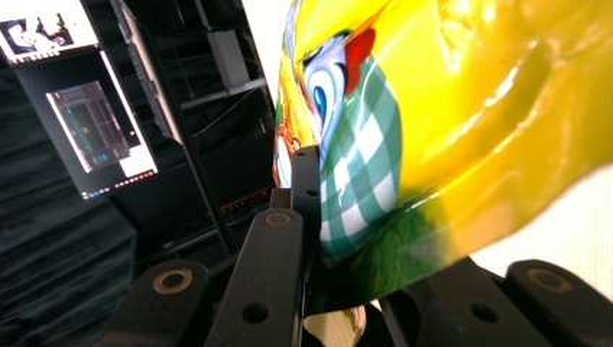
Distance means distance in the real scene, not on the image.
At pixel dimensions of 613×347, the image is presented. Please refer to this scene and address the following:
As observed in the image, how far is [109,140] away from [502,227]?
195.1cm

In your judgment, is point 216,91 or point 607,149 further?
point 216,91

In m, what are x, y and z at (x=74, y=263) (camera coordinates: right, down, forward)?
(-1.499, 0.594, 2.019)

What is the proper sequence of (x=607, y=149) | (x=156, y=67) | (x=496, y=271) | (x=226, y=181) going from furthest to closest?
(x=226, y=181), (x=156, y=67), (x=496, y=271), (x=607, y=149)

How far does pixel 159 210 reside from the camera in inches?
76.19

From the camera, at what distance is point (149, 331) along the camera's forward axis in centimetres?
5.0

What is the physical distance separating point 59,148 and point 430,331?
78.35 inches

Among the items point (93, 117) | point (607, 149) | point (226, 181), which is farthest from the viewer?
point (226, 181)

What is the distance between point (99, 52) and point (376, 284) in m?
2.001

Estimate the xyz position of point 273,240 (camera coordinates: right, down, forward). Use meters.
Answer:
(-0.007, 0.015, 0.071)

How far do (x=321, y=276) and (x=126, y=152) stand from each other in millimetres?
1897

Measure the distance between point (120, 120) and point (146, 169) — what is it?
11.60 inches

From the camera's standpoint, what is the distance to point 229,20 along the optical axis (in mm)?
1205

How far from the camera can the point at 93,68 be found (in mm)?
1609

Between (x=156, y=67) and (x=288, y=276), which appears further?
(x=156, y=67)

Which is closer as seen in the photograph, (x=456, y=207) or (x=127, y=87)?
(x=456, y=207)

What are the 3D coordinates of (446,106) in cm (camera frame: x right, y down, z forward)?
(2.2, -1.0, 4.9)

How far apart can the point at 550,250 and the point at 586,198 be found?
51 mm

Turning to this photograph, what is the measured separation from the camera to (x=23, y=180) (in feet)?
6.077

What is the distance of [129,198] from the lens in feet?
5.977

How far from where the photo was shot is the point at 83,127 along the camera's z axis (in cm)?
161.2

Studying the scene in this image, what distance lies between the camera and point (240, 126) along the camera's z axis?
78.34 inches

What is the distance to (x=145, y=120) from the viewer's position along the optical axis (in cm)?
182.0
